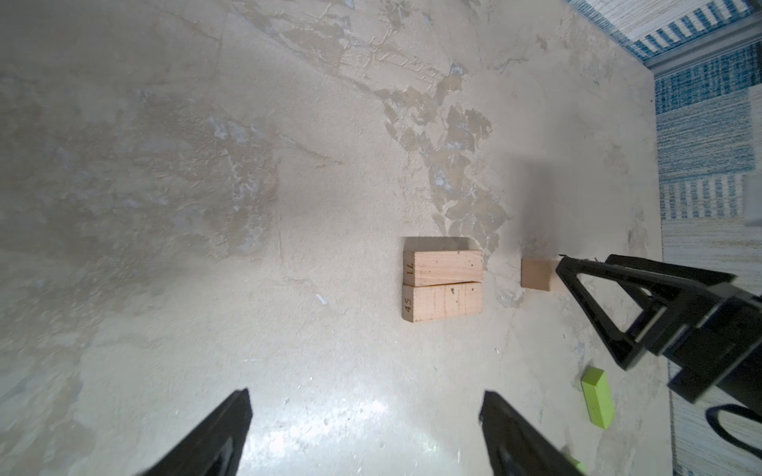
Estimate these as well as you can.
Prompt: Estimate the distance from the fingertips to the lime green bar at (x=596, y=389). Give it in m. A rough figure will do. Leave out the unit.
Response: 0.38

